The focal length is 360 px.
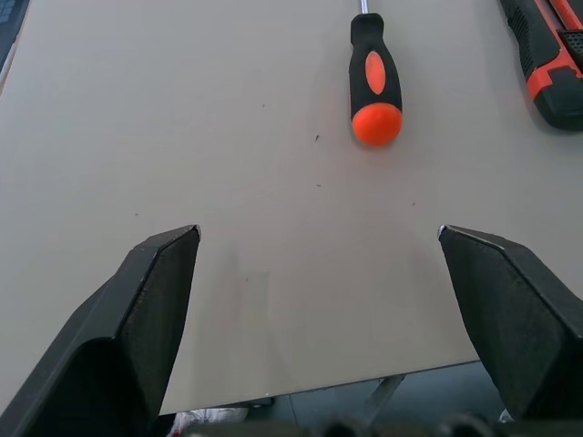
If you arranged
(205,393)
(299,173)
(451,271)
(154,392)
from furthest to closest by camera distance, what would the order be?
(299,173)
(205,393)
(451,271)
(154,392)

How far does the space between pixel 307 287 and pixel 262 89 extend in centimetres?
11.1

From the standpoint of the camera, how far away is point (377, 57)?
0.538ft

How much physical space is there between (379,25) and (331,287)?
138 millimetres

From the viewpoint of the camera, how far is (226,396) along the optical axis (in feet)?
0.420

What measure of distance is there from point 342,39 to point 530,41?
0.307ft

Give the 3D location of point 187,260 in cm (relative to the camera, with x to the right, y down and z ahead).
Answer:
(-2.6, 1.0, 9.2)

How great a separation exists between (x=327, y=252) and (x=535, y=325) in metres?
0.087

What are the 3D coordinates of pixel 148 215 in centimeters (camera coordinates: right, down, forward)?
(-6.5, -0.2, 16.3)

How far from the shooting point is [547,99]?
158 millimetres

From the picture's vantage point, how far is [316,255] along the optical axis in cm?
14.6

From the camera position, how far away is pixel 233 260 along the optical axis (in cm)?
14.9

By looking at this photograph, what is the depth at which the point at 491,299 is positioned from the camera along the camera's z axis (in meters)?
0.077

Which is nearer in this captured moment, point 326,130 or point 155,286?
point 155,286

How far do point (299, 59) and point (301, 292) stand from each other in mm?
131

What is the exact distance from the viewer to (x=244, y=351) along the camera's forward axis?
134 millimetres

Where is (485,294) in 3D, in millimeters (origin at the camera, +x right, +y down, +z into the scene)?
(43, 17, 80)

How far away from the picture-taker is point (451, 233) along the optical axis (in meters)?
0.098

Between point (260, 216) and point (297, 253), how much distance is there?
2.4 centimetres

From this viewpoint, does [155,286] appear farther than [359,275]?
No

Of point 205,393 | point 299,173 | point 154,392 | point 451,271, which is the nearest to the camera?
point 154,392

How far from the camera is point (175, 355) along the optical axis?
8.2cm
